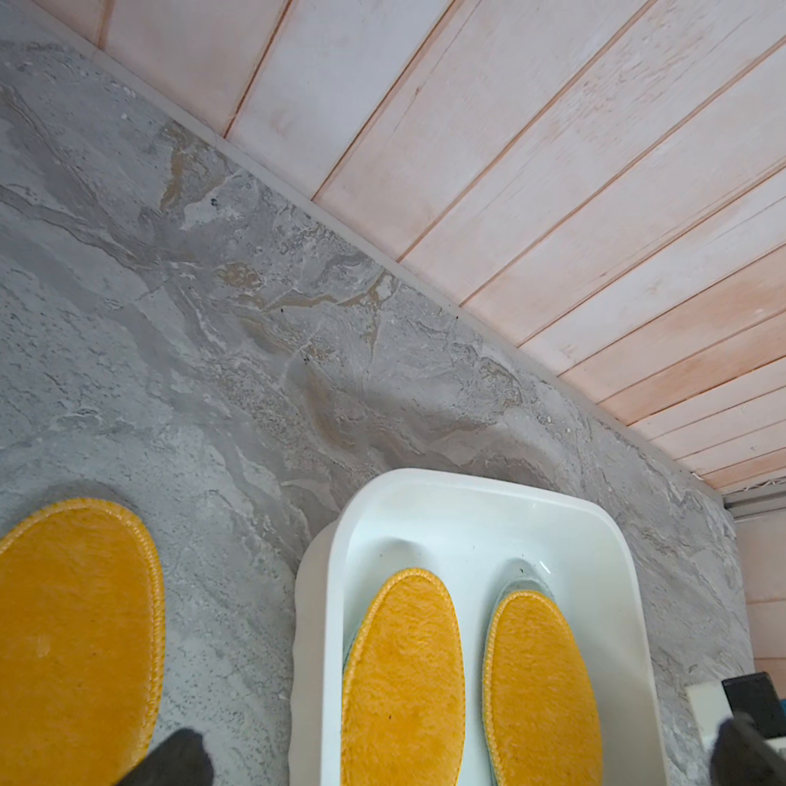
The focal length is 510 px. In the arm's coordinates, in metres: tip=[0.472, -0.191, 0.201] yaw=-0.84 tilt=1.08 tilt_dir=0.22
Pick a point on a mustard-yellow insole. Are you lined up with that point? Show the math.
Mustard-yellow insole: pixel (26, 702)
Spot straight below the gripper: (177, 720)
Error right in the picture: about -0.055 m
Error up in the picture: about 0.008 m
Picture right, in the arm's axes = (cos(yaw), sin(yaw)) = (cos(-0.84), sin(-0.84)) = (0.667, -0.745)
Picture up, in the arm's axes = (-sin(yaw), cos(yaw)) = (0.745, 0.667)
Move = error right * picture right + error up * picture up = -0.055 * (0.667, -0.745) + 0.008 * (0.745, 0.667) = (-0.031, 0.046) m
Goal = tip + move = (0.472, -0.191) + (-0.031, 0.046) = (0.441, -0.145) m
Distance to move = sqrt((-0.031)^2 + 0.046^2) = 0.055 m
Lined up (within 0.02 m)? 0.055 >= 0.02, so no
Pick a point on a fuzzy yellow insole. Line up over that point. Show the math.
Fuzzy yellow insole: pixel (542, 715)
Spot straight below the gripper: (177, 720)
Error right in the picture: about 0.198 m
Error up in the picture: about -0.002 m
Picture right, in the arm's axes = (cos(yaw), sin(yaw)) = (cos(-0.84), sin(-0.84)) = (0.667, -0.745)
Picture up, in the arm's axes = (-sin(yaw), cos(yaw)) = (0.745, 0.667)
Move = error right * picture right + error up * picture up = 0.198 * (0.667, -0.745) + (-0.002) * (0.745, 0.667) = (0.131, -0.149) m
Goal = tip + move = (0.472, -0.191) + (0.131, -0.149) = (0.603, -0.340) m
Distance to move = sqrt(0.131^2 + (-0.149)^2) = 0.198 m
Already lined up (within 0.02 m)? 0.198 >= 0.02, so no
